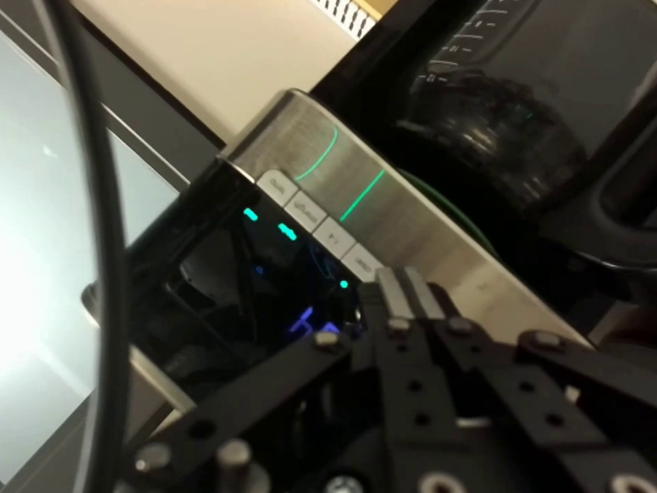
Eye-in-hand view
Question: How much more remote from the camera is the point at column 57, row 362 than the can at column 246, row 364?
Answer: Not in frame

